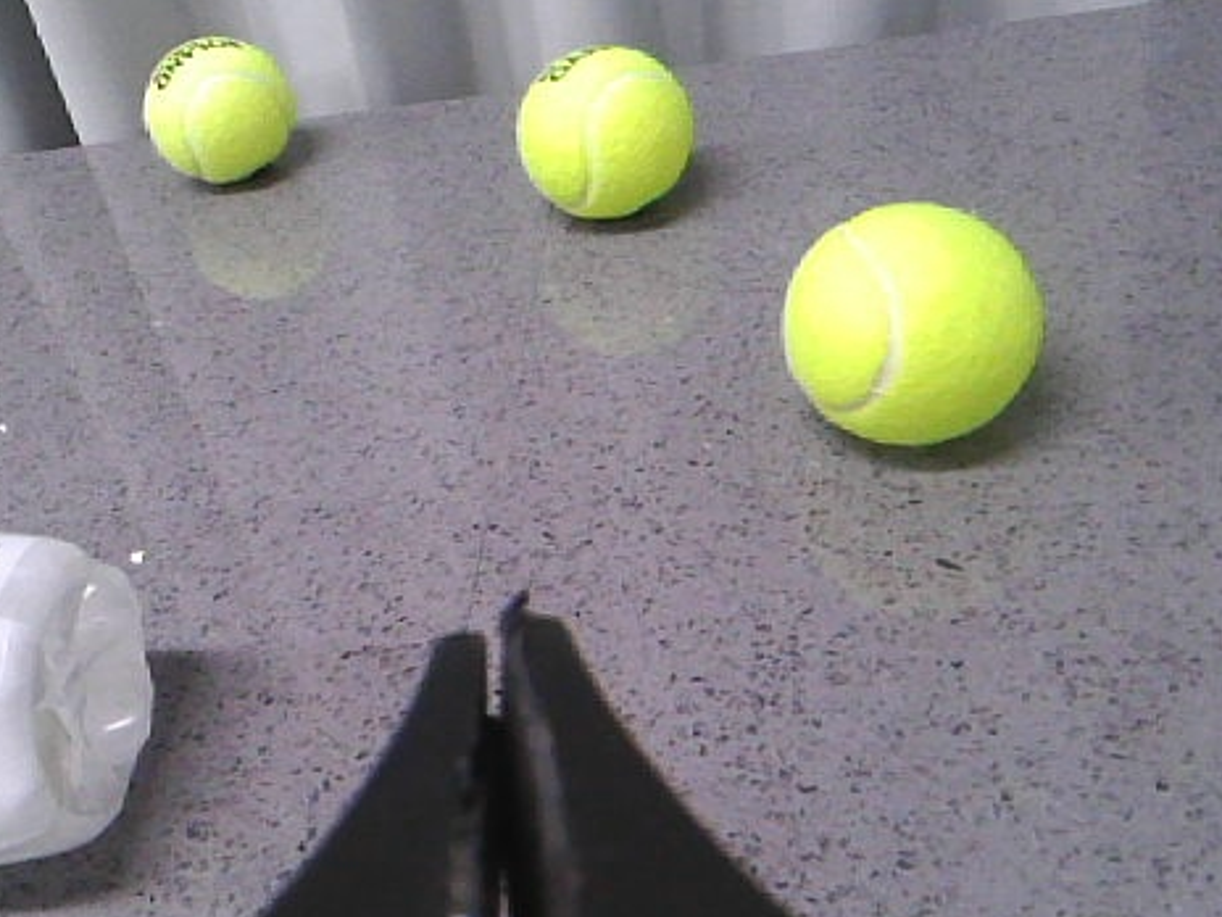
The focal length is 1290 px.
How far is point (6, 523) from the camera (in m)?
0.421
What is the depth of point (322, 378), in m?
0.459
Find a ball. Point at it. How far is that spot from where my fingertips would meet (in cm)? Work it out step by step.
Where the fingertips would meet: pixel (512, 723), depth: about 11.7 cm
Ball: pixel (912, 325), depth: about 33.3 cm
Ahead = object depth - fingertip depth = 33.3 - 11.7 = 21.6 cm
Right of the fingertips: about 10.8 cm
Down from the fingertips: about -4.3 cm
Total distance = sqrt(ahead^2 + right^2 + down^2) = sqrt(21.6^2 + 10.8^2 + (-4.3)^2) = 24.5 cm
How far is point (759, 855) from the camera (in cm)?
27.0
